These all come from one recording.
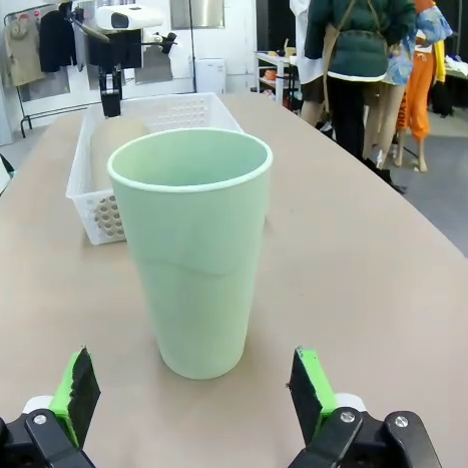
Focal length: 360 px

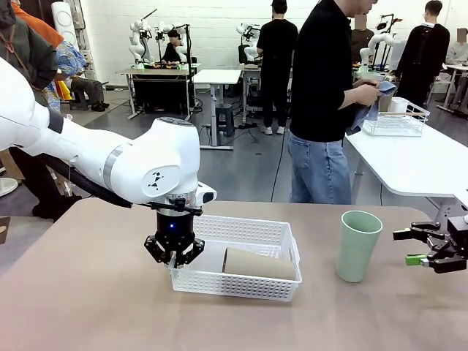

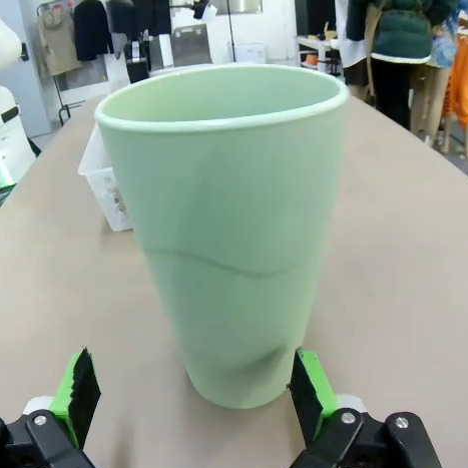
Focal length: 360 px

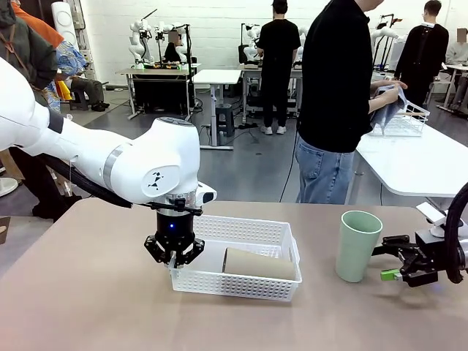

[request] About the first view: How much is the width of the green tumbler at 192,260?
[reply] I'd say 7.4 centimeters.
